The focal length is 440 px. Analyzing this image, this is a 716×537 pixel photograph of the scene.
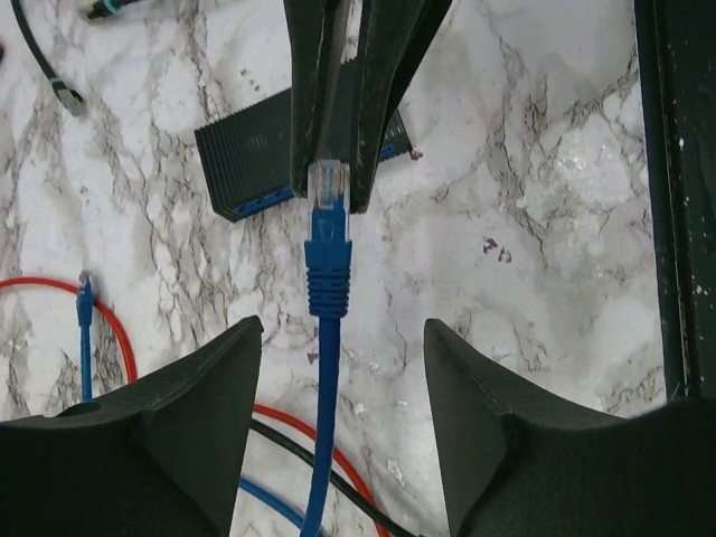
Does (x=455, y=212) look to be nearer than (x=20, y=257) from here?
Yes

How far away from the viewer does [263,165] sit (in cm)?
29.4

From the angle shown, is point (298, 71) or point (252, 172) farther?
point (252, 172)

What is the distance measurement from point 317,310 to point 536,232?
0.19m

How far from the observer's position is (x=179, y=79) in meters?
0.35

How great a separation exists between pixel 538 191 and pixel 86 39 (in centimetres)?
40.6

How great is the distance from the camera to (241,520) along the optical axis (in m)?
0.29

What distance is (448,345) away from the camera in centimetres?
11.6

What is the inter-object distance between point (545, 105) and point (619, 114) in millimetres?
44

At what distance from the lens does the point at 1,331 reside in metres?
0.36

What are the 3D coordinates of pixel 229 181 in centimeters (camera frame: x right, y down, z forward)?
(-9.0, -6.3, 29.8)

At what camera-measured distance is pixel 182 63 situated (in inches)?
14.05

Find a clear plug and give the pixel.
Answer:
[328, 190]

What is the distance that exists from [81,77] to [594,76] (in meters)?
0.41

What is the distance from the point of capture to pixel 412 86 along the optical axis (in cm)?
30.5

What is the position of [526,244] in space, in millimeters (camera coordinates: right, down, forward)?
(102, -18, 272)

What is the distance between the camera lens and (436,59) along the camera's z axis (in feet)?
0.99

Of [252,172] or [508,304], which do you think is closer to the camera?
[508,304]
